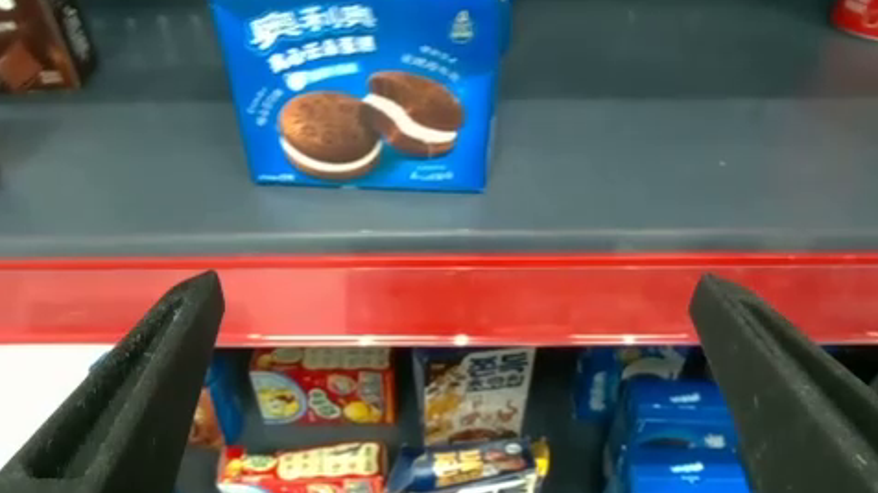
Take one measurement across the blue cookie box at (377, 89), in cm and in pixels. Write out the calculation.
Physical size ≈ 10.9 cm
Edge pixels: (231, 89), (495, 89)
Size in pixels = 495 - 231 = 264 px
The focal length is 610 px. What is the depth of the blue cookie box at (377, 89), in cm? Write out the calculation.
Distance = focal length × physical size / size in pixels = 610 × 10.9 / 264 = 25.2 cm
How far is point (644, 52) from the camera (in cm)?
37.3
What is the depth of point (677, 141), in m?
0.30
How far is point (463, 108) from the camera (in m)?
0.25
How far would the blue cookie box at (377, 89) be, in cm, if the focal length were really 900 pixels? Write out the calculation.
Distance = focal length × physical size / size in pixels = 900 × 10.9 / 264 = 37.2 cm
